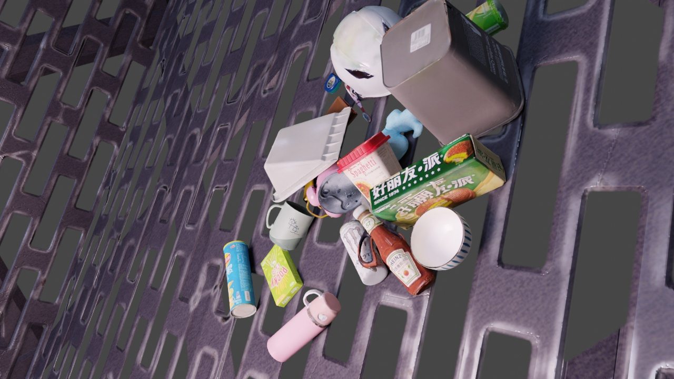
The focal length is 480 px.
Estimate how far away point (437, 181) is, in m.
0.898
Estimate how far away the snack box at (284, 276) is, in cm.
125.0
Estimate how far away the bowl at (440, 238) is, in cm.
89.7
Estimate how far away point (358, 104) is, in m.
1.269
